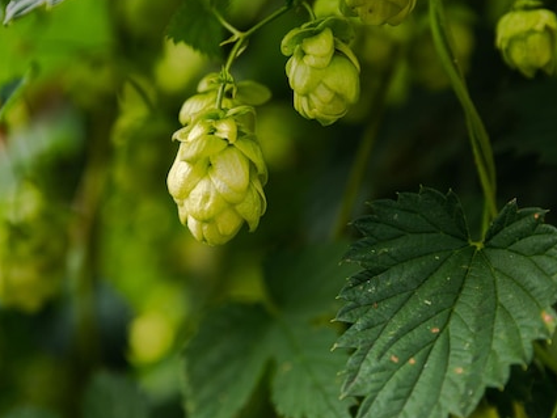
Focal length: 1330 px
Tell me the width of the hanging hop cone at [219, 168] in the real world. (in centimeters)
2.3 cm
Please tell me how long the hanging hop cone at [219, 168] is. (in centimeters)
3.7 cm
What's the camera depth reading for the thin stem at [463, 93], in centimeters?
34.5 cm
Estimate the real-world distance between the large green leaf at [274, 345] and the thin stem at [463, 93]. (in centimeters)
9.9 cm
